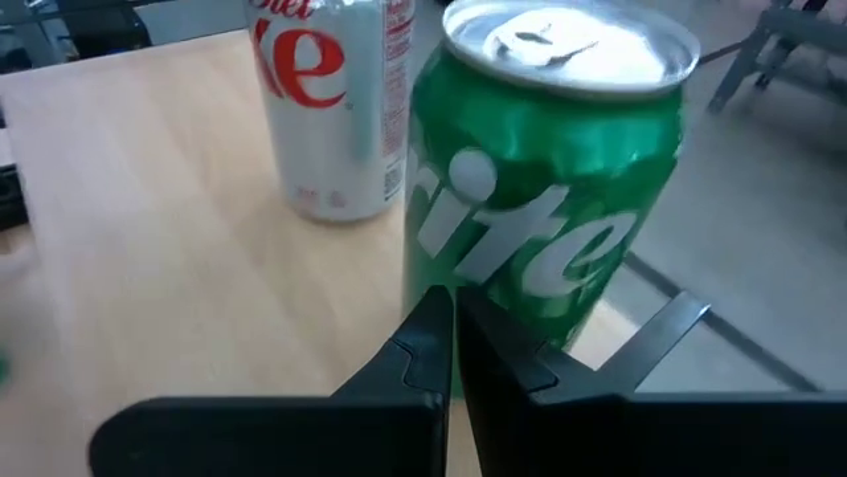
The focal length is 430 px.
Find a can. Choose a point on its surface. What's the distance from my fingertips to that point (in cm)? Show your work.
Where the fingertips would meet: at (463, 308), depth: about 10.9 cm
Can: at (545, 130), depth: about 8.2 cm
Ahead = object depth - fingertip depth = 8.2 - 10.9 = -2.7 cm
Right of the fingertips: about 1.3 cm
Down from the fingertips: about -3.8 cm
Distance = sqrt(ahead^2 + right^2 + down^2) = sqrt((-2.7)^2 + 1.3^2 + (-3.8)^2) = 4.8 cm
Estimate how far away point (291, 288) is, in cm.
19.1
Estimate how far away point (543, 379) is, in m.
0.062
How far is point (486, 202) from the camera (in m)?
0.090
